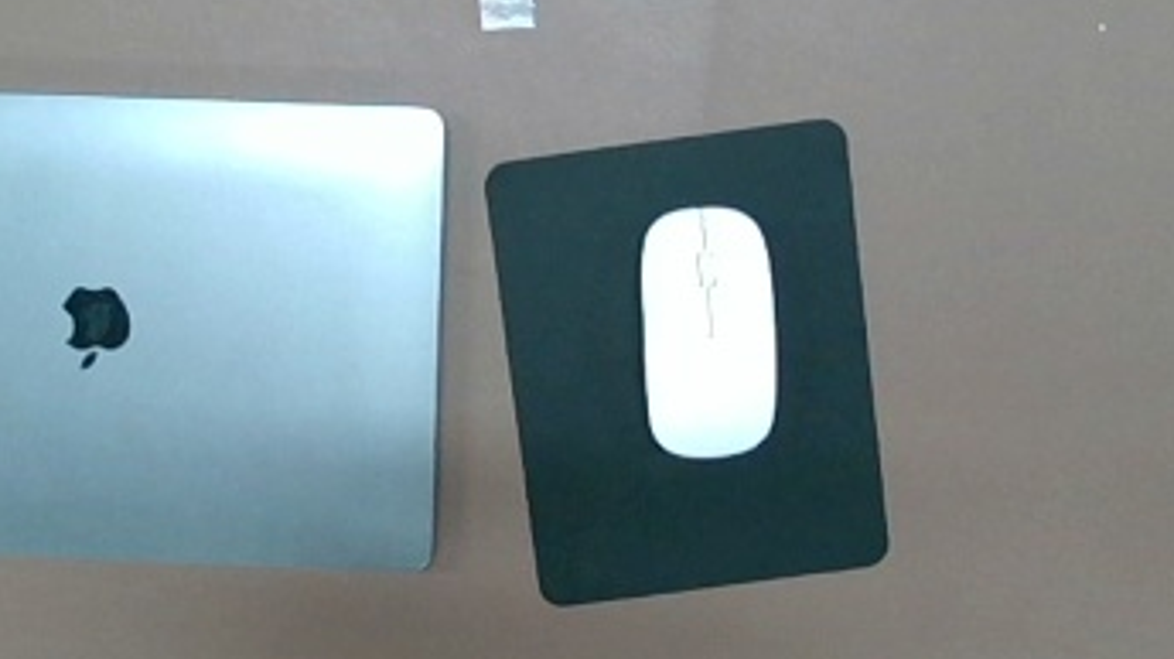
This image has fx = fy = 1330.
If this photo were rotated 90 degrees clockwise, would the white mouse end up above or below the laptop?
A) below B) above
A)
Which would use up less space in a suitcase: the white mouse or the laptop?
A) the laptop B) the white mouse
B)
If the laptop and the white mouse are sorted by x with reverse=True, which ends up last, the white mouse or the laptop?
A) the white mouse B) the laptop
B)
